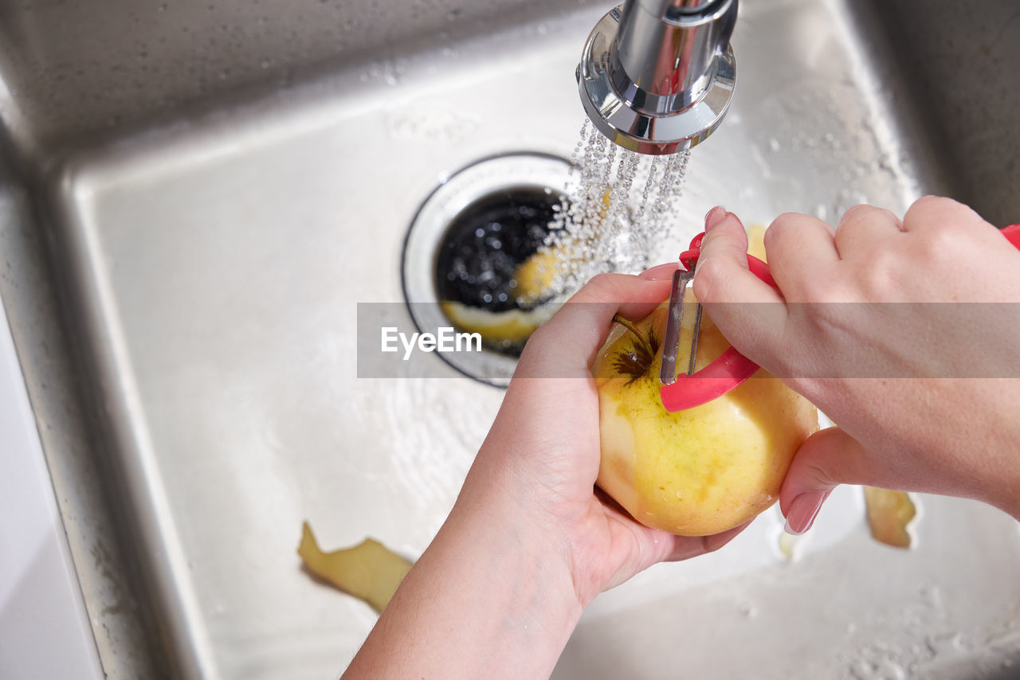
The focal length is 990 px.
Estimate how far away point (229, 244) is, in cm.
48.1
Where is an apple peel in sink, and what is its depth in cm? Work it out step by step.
Location: (356, 568)
Edge pixels: (298, 549), (399, 582)
Apparent size = sqrt((399 - 298)^2 + (582 - 549)^2) = 106 px
Real size ≈ 4.8 cm
Depth = focal length * real size / apparent size = 990 * 4.8 / 106 = 44.8 cm
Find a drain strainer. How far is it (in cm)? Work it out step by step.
Location: (483, 255)
Edge pixels: (454, 367), (511, 153)
Apparent size = sqrt((511 - 454)^2 + (367 - 153)^2) = 221 px
Real size ≈ 10.6 cm
Depth = focal length * real size / apparent size = 990 * 10.6 / 221 = 47.5 cm
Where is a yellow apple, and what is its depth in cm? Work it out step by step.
Location: (691, 442)
Edge pixels: (594, 366), (776, 497)
Apparent size = sqrt((776 - 594)^2 + (497 - 366)^2) = 224 px
Real size ≈ 7.6 cm
Depth = focal length * real size / apparent size = 990 * 7.6 / 224 = 33.6 cm
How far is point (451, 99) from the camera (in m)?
0.50
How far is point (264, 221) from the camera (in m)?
0.48
